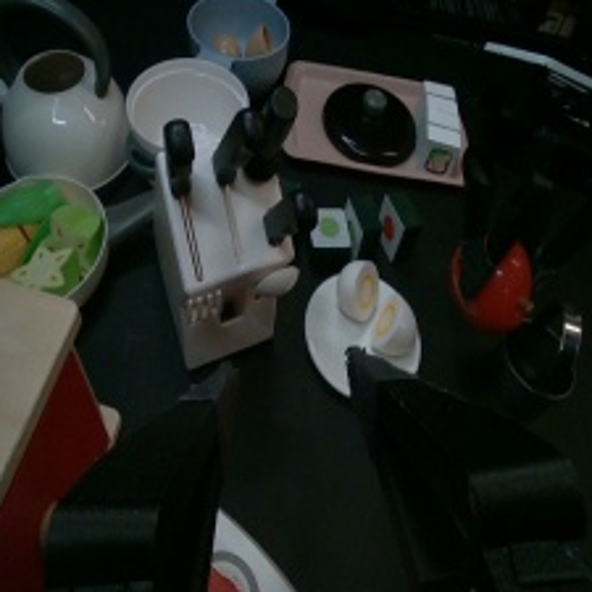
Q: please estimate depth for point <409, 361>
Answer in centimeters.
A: 38 cm.
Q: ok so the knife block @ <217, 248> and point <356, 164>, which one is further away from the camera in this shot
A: Point <356, 164>.
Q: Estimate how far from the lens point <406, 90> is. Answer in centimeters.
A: 59 cm.
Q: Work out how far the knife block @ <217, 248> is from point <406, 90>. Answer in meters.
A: 0.43 m.
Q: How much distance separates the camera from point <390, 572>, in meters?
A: 0.31 m.
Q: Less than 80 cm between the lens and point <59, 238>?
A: Yes.
